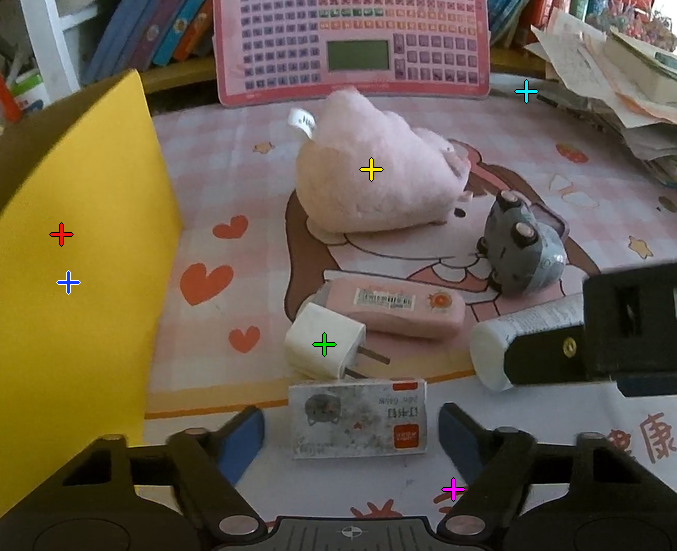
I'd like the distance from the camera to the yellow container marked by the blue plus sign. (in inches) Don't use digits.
Five inches
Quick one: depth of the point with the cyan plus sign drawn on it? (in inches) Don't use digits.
Seventeen inches
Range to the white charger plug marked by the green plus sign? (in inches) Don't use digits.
Six inches
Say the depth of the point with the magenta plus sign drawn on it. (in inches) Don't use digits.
Five inches
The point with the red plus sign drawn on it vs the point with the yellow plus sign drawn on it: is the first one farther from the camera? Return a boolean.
False
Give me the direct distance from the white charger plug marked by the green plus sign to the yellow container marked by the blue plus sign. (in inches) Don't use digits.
Four inches
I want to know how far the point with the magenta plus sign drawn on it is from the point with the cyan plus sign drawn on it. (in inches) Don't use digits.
Twenty inches
